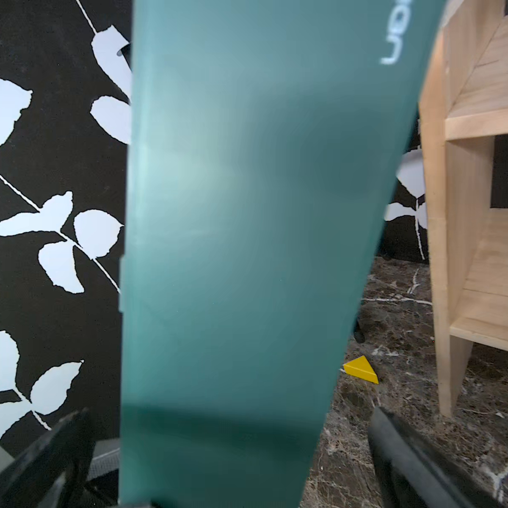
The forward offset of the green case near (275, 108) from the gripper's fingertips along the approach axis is 0.008 m.
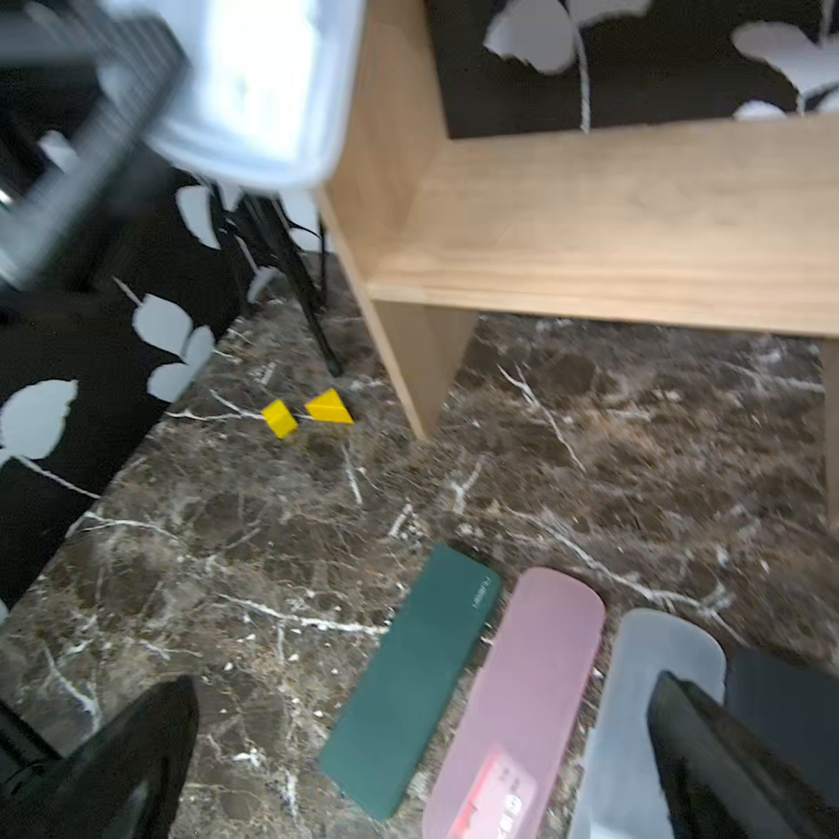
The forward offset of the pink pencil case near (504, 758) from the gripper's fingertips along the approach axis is 0.150 m.
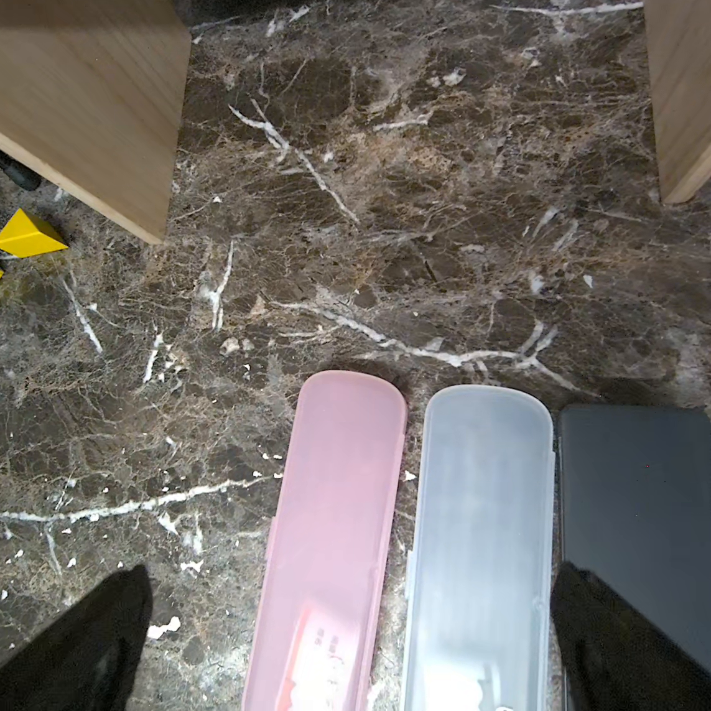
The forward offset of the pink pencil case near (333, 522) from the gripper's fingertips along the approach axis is 0.127 m.
